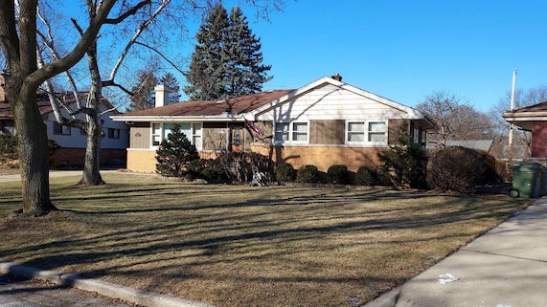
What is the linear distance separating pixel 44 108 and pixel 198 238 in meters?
25.5

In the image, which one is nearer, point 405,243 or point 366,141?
point 405,243

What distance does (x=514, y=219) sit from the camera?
903 centimetres

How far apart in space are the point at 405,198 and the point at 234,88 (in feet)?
118

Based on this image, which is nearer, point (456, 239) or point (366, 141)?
point (456, 239)

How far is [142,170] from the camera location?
2279cm

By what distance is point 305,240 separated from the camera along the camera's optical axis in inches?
272

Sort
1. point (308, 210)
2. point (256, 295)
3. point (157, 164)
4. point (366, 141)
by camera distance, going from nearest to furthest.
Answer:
point (256, 295)
point (308, 210)
point (366, 141)
point (157, 164)

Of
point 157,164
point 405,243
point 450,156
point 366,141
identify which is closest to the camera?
point 405,243

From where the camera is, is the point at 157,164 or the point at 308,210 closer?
the point at 308,210

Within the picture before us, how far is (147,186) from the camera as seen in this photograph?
50.3 ft

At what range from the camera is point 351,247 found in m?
6.45

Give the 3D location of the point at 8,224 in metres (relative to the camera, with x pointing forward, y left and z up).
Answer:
(8.11, 5.04, -1.35)

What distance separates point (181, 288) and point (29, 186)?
5480 millimetres

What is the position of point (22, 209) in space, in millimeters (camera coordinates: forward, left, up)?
(8783, 5169, -1165)

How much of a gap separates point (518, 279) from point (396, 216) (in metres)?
4.15

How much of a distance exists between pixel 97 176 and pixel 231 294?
39.8 ft

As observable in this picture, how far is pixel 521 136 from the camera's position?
4455 centimetres

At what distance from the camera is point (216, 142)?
20.9m

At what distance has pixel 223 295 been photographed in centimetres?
456

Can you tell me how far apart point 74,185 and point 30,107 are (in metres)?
7.34

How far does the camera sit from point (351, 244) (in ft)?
21.8

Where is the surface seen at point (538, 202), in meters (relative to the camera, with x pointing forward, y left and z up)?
(11.87, -7.59, -1.40)
